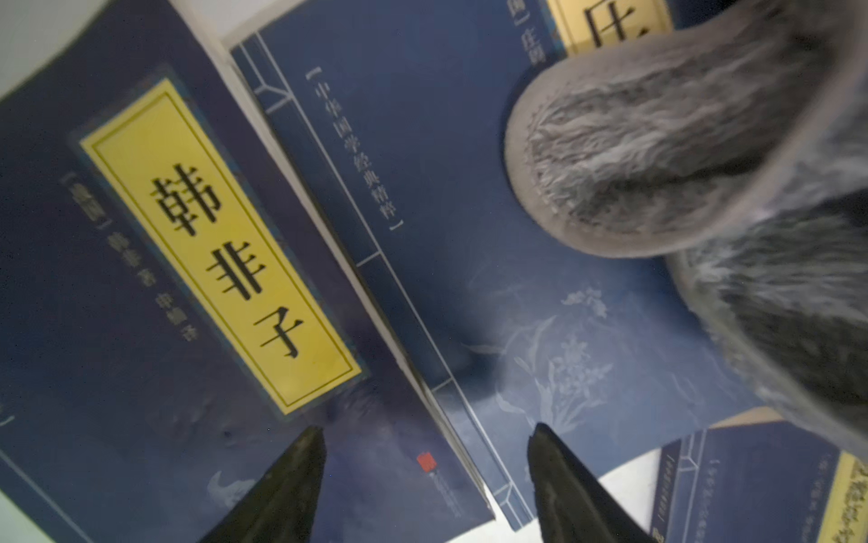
To line up the gripper with the book at (197, 334), which way, left or right, should the gripper be moved in the camera's view?
left

If the fluffy grey cloth at (691, 144) were pushed sideways toward the image's middle, would it go left or right?
left

